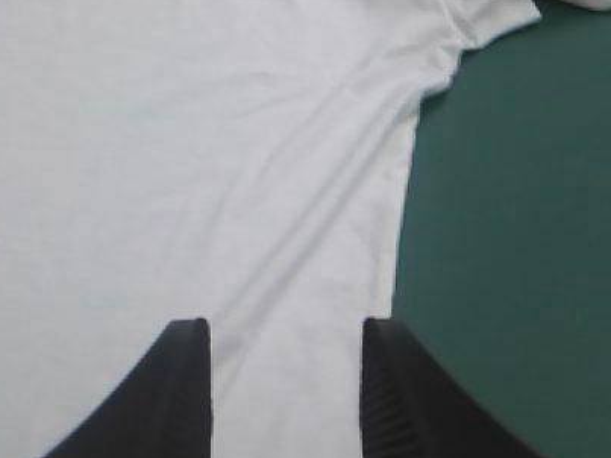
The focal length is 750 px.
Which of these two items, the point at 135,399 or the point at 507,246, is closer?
the point at 135,399

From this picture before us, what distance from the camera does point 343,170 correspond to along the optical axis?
17.51 inches

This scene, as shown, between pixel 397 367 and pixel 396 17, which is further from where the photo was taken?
pixel 396 17

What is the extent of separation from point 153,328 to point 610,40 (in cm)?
35.4

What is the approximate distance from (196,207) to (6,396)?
0.480 ft

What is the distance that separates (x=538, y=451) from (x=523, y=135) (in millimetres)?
191

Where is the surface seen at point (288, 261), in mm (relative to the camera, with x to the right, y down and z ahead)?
(-9, 18, 421)

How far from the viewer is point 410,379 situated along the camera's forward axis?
0.321ft

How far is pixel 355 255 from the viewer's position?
42.4cm

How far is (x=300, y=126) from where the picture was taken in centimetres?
46.5

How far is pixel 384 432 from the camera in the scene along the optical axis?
0.103 m

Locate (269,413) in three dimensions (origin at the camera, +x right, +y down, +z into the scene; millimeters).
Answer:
(-19, 96, 398)

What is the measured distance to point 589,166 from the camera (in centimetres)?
46.6

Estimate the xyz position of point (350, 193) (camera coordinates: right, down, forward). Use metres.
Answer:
(0.026, -0.021, 0.435)

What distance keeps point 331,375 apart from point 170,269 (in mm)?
111

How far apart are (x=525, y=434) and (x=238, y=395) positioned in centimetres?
14.8

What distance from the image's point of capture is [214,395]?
1.327 ft

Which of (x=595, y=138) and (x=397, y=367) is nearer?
(x=397, y=367)

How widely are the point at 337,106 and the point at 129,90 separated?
139 mm

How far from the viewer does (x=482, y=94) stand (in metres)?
0.493

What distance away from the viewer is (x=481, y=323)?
424 millimetres
